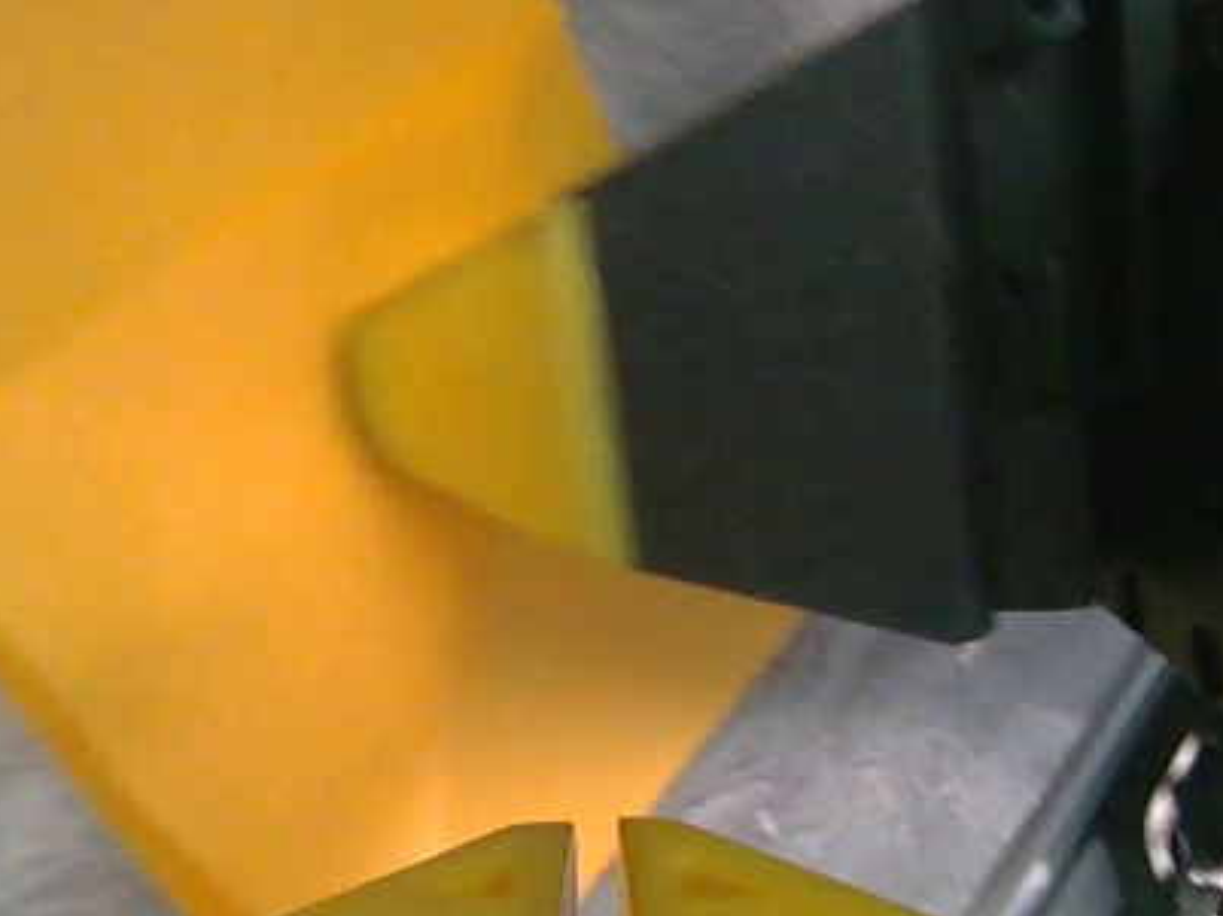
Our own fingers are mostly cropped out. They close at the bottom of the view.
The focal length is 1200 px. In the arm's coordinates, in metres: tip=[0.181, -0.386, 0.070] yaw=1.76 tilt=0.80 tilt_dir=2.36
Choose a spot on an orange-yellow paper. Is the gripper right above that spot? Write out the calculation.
Orange-yellow paper: pixel (50, 53)
Going straight down, the gripper lands at: (282, 738)
Gap right in the picture ~ -0.025 m
Gap up in the picture ~ 0.071 m
Picture right, in the arm's axes = (cos(yaw), sin(yaw)) = (cos(1.76), sin(1.76)) = (-0.188, 0.982)
Picture up, in the arm's axes = (-sin(yaw), cos(yaw)) = (-0.982, -0.188)
Move = gap right * picture right + gap up * picture up = -0.025 * (-0.188, 0.982) + 0.071 * (-0.982, -0.188) = (-0.065, -0.038) m
New position = tip + move = (0.181, -0.386) + (-0.065, -0.038) = (0.116, -0.424) m
Length of the move = sqrt((-0.065)**2 + (-0.038)**2) = 0.075 m
Lined up (within 0.02 m)? 0.075 >= 0.02, so no
